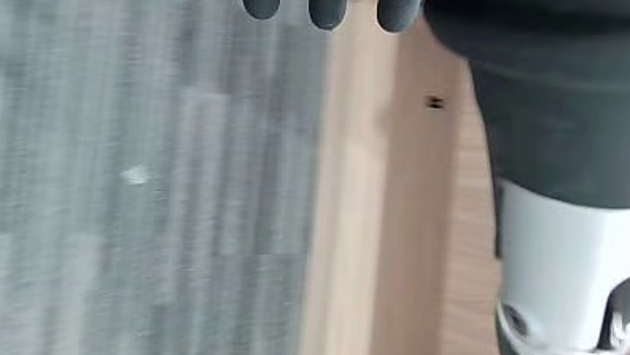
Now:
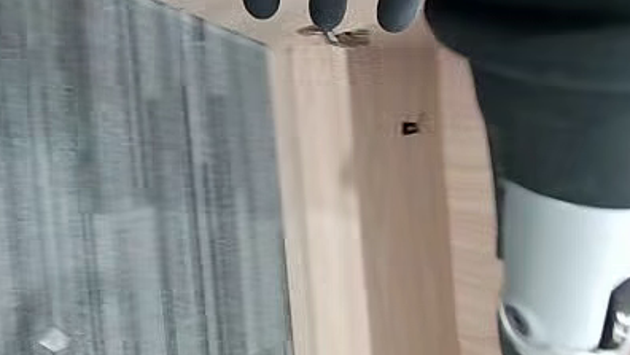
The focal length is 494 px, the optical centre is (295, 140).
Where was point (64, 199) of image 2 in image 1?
[167, 64]
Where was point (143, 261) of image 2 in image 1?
[212, 139]
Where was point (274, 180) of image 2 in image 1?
[321, 113]
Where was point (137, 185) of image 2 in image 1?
[221, 75]
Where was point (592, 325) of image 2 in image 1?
on the gripper
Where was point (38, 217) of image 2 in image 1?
[147, 70]
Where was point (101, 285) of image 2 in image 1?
[176, 145]
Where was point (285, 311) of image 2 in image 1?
[308, 228]
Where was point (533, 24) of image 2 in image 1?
on the gripper
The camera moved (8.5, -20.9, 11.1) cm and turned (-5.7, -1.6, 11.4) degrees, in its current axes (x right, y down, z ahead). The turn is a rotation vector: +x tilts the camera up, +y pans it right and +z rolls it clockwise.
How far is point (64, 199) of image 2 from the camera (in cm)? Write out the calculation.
Match in image 1: (167, 64)
Lens distortion: small
Corrected for the turn = (167, 64) rotated by (5.7, 1.6, -11.4) degrees = (162, 40)
Shift in y = 40 - 199 = -159 px
Pixels from centre = 40 - 140 = -100 px
Depth = (focal length × move down - pixels from centre × move ahead) / shift = (494 × (-20.9) - (-100) × 11.1) / (-159) = (-10324.6 - (-1110)) / (-159) = -9214.6 / (-159) = 58.0 cm
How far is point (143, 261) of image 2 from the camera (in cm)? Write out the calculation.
Match in image 1: (212, 139)
Lens distortion: small
Corrected for the turn = (212, 139) rotated by (5.7, 1.6, -11.4) degrees = (222, 105)
Shift in y = 105 - 261 = -156 px
Pixels from centre = 105 - 140 = -35 px
Depth = (focal length × move down - pixels from centre × move ahead) / shift = (494 × (-20.9) - (-35) × 11.1) / (-156) = (-10324.6 - (-388.5)) / (-156) = -9936.1 / (-156) = 63.7 cm
